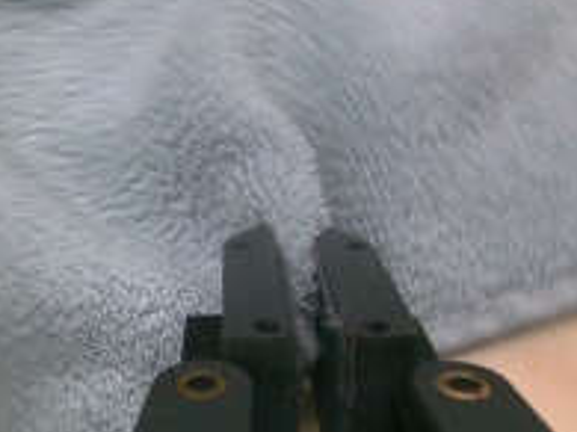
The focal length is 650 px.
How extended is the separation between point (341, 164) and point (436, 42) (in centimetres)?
4.2

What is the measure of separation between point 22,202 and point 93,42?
5.4 cm

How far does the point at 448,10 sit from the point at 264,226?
79mm

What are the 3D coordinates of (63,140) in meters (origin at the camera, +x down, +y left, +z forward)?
(-0.018, 0.052, 0.146)

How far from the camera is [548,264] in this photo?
123 millimetres

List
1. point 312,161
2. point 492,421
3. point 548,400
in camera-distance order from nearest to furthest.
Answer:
point 492,421 < point 548,400 < point 312,161

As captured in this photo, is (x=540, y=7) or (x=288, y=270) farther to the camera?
(x=540, y=7)

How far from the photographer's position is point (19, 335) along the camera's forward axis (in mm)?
110

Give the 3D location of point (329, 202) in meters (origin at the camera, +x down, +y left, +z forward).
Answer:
(-0.003, -0.008, 0.132)

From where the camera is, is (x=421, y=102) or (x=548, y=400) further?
(x=421, y=102)

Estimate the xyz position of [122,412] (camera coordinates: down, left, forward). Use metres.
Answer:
(0.032, 0.027, 0.101)

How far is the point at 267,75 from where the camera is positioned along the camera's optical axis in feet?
0.493

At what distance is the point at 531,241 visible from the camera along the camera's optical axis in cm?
12.6

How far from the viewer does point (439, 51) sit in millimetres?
153

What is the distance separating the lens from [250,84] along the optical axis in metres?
0.146

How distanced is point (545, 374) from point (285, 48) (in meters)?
0.092

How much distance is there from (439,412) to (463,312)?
55 millimetres

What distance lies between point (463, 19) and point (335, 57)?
0.033 meters

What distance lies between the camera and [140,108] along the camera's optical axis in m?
0.146

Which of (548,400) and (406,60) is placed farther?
(406,60)

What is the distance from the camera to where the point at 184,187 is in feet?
0.432

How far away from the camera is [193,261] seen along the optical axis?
0.390ft

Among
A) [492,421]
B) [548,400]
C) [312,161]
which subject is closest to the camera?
[492,421]
